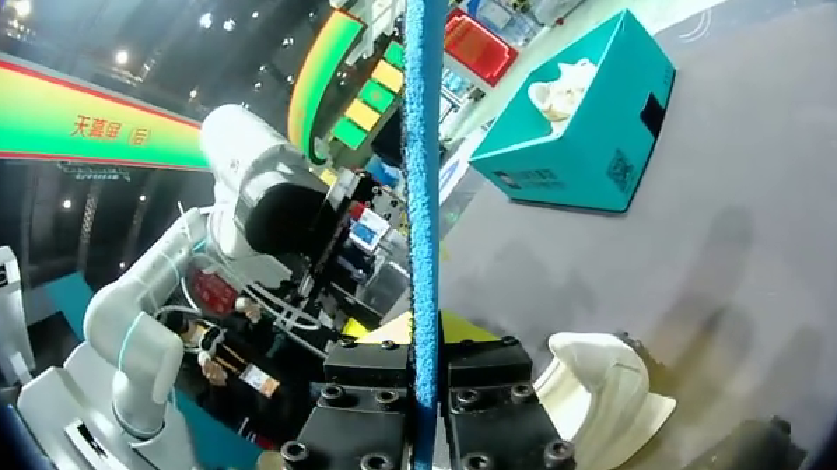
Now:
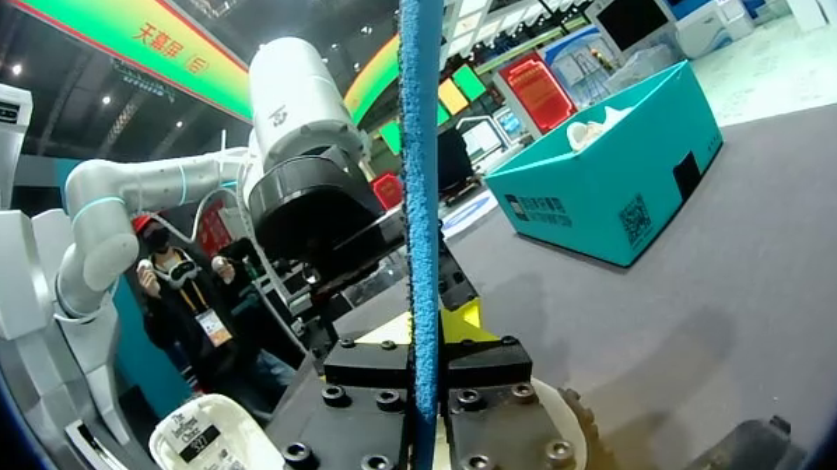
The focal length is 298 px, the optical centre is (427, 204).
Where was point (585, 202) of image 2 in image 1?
[575, 169]
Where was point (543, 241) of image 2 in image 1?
[539, 202]
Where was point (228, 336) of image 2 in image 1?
[276, 383]
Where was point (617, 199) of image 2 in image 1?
[602, 160]
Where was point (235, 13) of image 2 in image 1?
[158, 72]
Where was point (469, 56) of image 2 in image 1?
[394, 32]
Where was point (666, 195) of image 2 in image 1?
[640, 139]
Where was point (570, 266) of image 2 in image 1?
[574, 220]
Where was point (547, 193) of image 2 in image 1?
[537, 167]
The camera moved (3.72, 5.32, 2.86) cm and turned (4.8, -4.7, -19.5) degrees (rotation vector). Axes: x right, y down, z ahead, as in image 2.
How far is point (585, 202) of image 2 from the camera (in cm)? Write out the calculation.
Match in image 1: (575, 169)
Lens distortion: too large to triangulate
Depth by eye ≈ 28.8 cm
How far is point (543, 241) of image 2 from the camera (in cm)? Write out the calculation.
Match in image 1: (539, 202)
Lens distortion: small
With the camera's turn undone = (539, 202) rotated by (-4.8, 4.7, 19.5) degrees = (558, 270)
Parallax in y = 270 - 241 = 29 px
Pixels from centre = 270 - 204 = 66 px
Depth = (focal length · move down - pixels from centre · move ahead) / parallax = (298 · 5.32 - 66 · 2.86) / 29 = (1585.36 - 188.76) / 29 = 1396.6 / 29 = 48.2 cm
